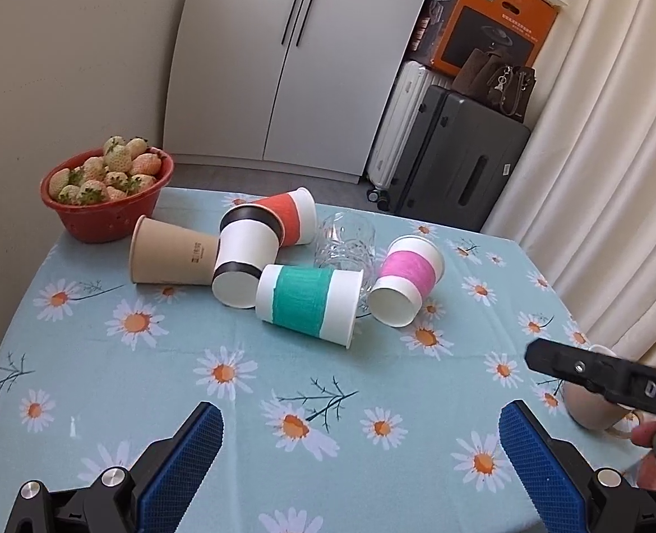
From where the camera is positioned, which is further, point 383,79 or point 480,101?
point 383,79

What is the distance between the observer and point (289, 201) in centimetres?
41.2

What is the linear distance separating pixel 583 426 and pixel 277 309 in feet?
1.240

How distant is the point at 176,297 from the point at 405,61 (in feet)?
5.008

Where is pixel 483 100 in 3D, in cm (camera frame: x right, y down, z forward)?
(54.8, -63.4, 108.5)

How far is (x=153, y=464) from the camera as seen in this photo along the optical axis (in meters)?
0.071

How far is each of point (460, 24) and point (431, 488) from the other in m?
1.453

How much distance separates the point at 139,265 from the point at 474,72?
128.0cm

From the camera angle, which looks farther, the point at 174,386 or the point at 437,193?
the point at 437,193

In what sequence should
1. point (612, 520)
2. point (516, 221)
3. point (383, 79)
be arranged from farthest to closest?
point (383, 79) → point (516, 221) → point (612, 520)

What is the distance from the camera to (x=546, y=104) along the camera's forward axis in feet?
3.401

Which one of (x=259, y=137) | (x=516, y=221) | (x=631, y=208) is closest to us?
(x=631, y=208)

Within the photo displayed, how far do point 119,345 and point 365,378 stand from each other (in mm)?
235

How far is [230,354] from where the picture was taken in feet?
0.976

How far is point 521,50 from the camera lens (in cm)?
108.4

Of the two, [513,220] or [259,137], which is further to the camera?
[259,137]

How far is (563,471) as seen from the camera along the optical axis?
0.060 metres

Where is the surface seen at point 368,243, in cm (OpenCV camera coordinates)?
(4.5, -2.5, 38.3)

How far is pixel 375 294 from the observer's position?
357 millimetres

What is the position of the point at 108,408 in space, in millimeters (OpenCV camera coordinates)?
(-182, 106, 222)

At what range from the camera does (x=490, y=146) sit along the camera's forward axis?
114.4 centimetres

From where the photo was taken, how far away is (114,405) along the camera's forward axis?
226 mm

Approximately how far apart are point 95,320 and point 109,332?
0.080ft
